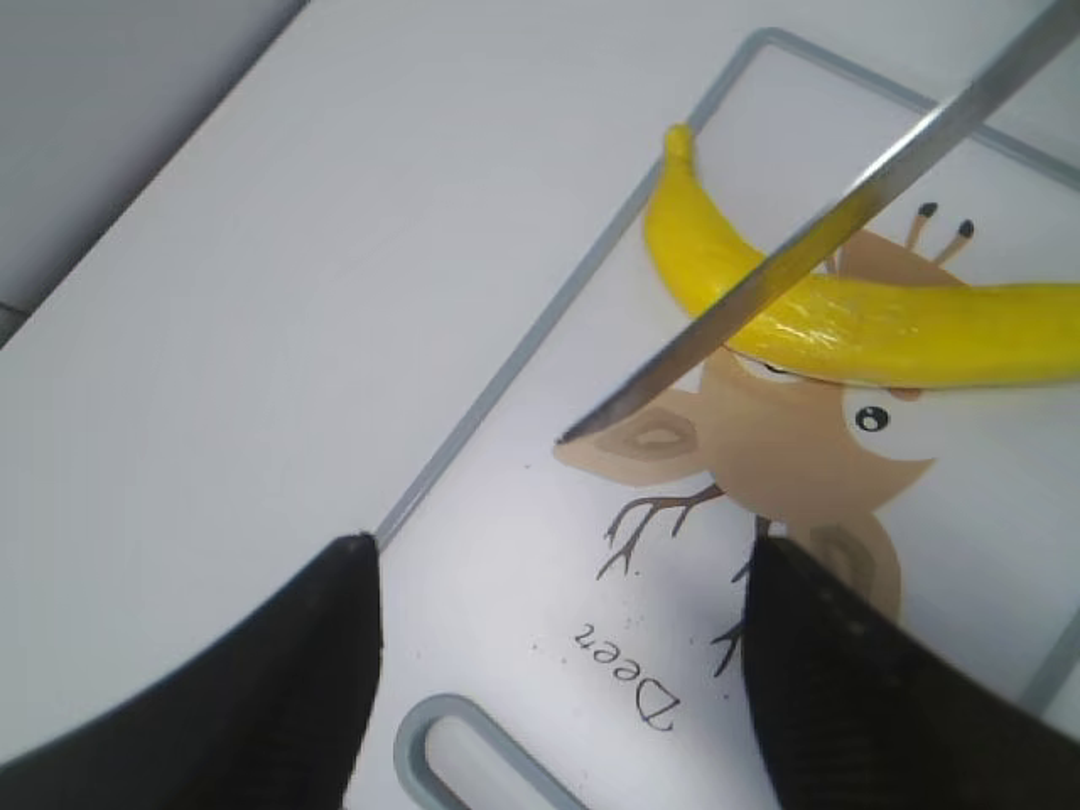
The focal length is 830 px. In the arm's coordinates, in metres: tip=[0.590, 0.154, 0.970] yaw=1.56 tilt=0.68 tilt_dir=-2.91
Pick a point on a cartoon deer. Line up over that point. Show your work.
Cartoon deer: pixel (770, 431)
Where the gripper would land: (653, 623)
Offset right in the picture ≈ 0.045 m
Offset up in the picture ≈ 0.068 m
Picture right, in the arm's axes = (cos(yaw), sin(yaw)) = (cos(1.56), sin(1.56)) = (0.011, 1.000)
Picture up, in the arm's axes = (-sin(yaw), cos(yaw)) = (-1.000, 0.011)
Move = offset right * picture right + offset up * picture up = 0.045 * (0.011, 1.000) + 0.068 * (-1.000, 0.011) = (-0.068, 0.046) m
New position = tip + move = (0.590, 0.154) + (-0.068, 0.046) = (0.522, 0.200) m
Distance to move = sqrt((-0.068)^2 + 0.046^2) = 0.082 m
Lined up to begin with (within 0.02 m)? 0.082 >= 0.02, so no
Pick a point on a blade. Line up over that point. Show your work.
Blade: pixel (736, 304)
Where the gripper would land: (653, 623)
Offset right in the picture ≈ 0.035 m
Offset up in the picture ≈ 0.107 m
Picture right, in the arm's axes = (cos(yaw), sin(yaw)) = (cos(1.56), sin(1.56)) = (0.011, 1.000)
Picture up, in the arm's axes = (-sin(yaw), cos(yaw)) = (-1.000, 0.011)
Move = offset right * picture right + offset up * picture up = 0.035 * (0.011, 1.000) + 0.107 * (-1.000, 0.011) = (-0.107, 0.036) m
New position = tip + move = (0.590, 0.154) + (-0.107, 0.036) = (0.483, 0.190) m
Distance to move = sqrt((-0.107)^2 + 0.036^2) = 0.113 m
Lined up to begin with (within 0.02 m)? 0.113 >= 0.02, so no
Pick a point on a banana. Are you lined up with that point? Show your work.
Banana: pixel (841, 329)
Where the gripper would land: (653, 623)
Offset right in the picture ≈ 0.068 m
Offset up in the picture ≈ 0.095 m
Picture right, in the arm's axes = (cos(yaw), sin(yaw)) = (cos(1.56), sin(1.56)) = (0.011, 1.000)
Picture up, in the arm's axes = (-sin(yaw), cos(yaw)) = (-1.000, 0.011)
Move = offset right * picture right + offset up * picture up = 0.068 * (0.011, 1.000) + 0.095 * (-1.000, 0.011) = (-0.094, 0.069) m
New position = tip + move = (0.590, 0.154) + (-0.094, 0.069) = (0.496, 0.223) m
Distance to move = sqrt((-0.094)^2 + 0.069^2) = 0.117 m
Lined up (within 0.02 m)? 0.117 >= 0.02, so no
